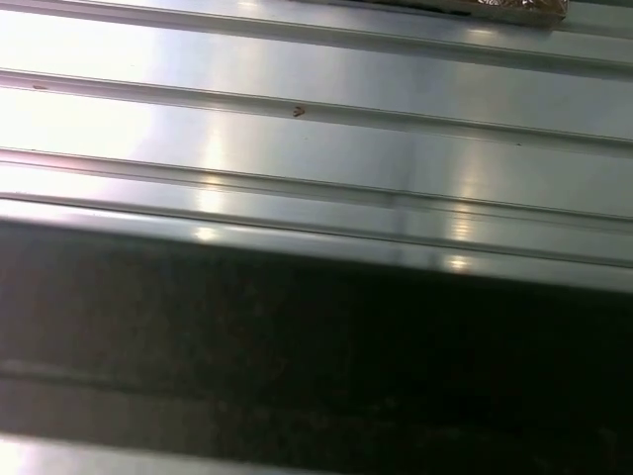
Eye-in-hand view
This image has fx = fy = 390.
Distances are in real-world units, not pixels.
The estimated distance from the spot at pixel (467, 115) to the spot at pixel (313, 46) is 87mm.
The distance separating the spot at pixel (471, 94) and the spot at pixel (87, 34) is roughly 200mm.
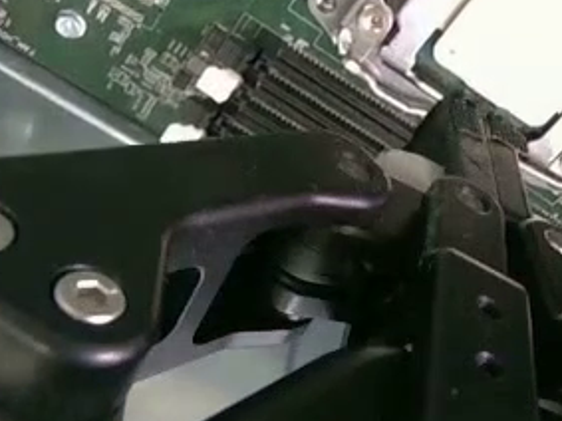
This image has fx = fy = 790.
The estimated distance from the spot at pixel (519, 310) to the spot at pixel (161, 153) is 46mm.
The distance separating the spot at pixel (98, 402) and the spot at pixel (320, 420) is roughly 20mm.
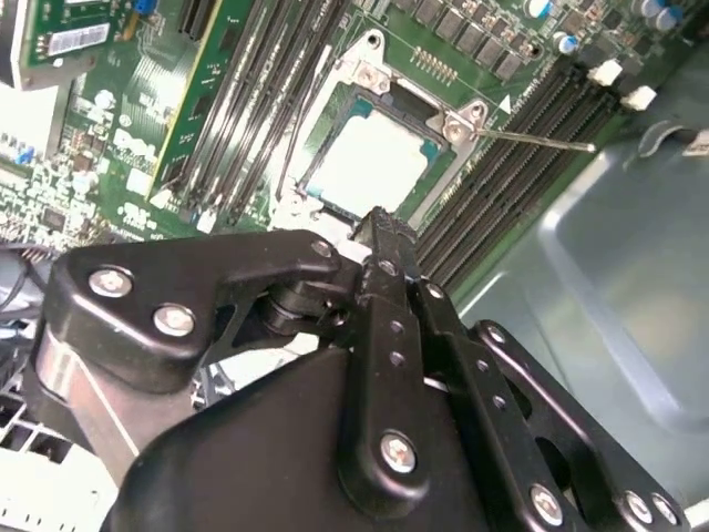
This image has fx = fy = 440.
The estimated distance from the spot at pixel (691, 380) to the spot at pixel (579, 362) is 41mm.
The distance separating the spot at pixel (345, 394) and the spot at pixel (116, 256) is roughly 45mm.
